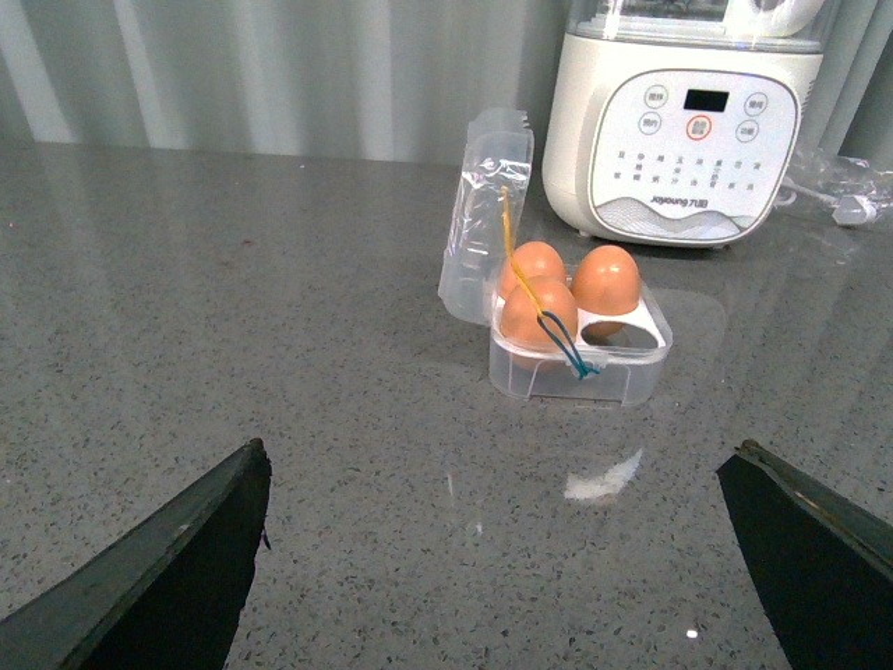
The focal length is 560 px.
Relative to the white kitchen machine at x=684, y=97, is the top egg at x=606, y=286 up or down in the image?
Answer: down
Is the top egg too wide relative to a 5.1 cm gripper opening? Yes or no?
Answer: No
Horizontally speaking, does the white kitchen machine at x=684, y=97 need to move left or right to be in the middle of the image?
Answer: left
